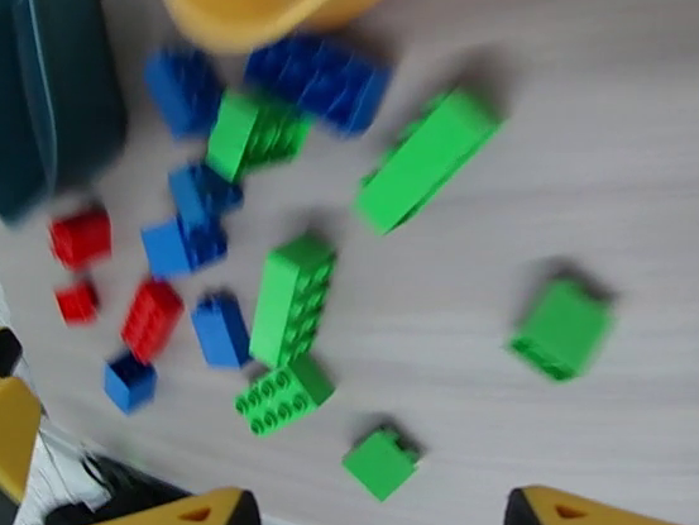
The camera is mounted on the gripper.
Prompt: In this frame rotated by 180 degrees, is the bright green studded brick at (459,123) to the left or right of the long green brick at (297,267)?
Response: left

Prompt: With the camera held level facing north, which way from centre lies the bright green studded brick at (459,123), west or east?
Response: east

Prompt: If detections are sorted by top-left-origin y in descending order, which comes first, the long green brick at (297,267) or the bright green studded brick at (459,123)?
Response: the long green brick

Prompt: In OpenGL-style texture coordinates with v = 0 at the bottom of the image, which has the smaller v, the long green brick at (297,267) or the bright green studded brick at (459,123)?
Response: the long green brick

